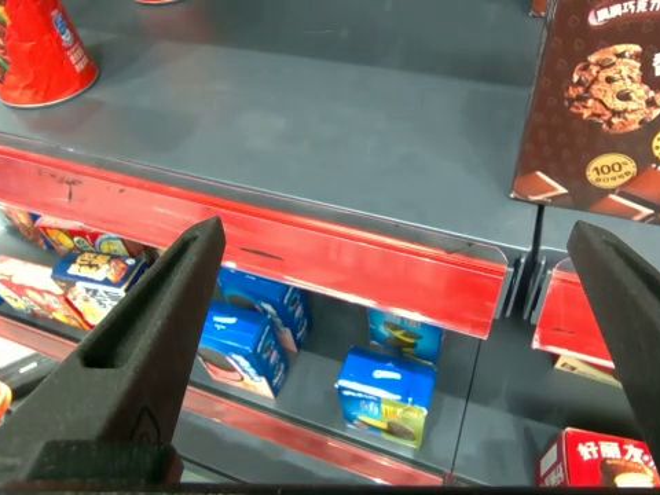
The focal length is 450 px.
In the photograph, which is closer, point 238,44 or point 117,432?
point 117,432

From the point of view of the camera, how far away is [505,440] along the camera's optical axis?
0.51 m

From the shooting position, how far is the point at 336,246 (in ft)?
0.74

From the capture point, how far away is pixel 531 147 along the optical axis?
18.9 cm

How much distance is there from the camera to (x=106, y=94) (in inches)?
12.63

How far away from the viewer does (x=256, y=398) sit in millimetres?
571

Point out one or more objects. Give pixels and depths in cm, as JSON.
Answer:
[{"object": "tall red cardboard can", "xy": [25, 55], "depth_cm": 29.6}, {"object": "grey metal shelf", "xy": [341, 138], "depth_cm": 26.0}]

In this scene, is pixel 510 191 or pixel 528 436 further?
pixel 528 436

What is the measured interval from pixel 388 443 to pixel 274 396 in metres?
0.15

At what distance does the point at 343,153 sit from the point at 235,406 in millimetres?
421

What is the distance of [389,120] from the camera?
0.871ft

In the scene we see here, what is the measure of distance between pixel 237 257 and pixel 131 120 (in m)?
0.12

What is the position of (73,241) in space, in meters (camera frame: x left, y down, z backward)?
(0.389, -0.010, -0.720)

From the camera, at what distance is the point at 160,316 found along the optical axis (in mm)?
86

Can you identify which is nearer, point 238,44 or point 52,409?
point 52,409

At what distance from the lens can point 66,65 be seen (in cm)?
31.3

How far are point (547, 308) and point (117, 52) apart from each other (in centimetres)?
35.5

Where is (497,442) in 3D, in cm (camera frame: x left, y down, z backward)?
(-19.6, 22.8, -51.1)
